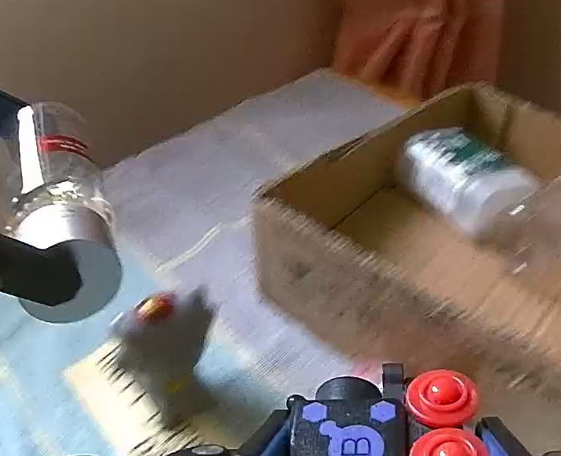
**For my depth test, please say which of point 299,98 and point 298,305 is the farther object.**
point 299,98

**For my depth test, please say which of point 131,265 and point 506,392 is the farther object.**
point 131,265

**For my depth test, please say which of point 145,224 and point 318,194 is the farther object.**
point 145,224

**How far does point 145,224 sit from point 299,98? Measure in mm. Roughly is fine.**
223 mm

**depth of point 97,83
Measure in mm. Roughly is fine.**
671 mm

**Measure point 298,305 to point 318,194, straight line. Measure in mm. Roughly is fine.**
74 mm

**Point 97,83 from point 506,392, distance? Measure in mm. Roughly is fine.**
588 mm

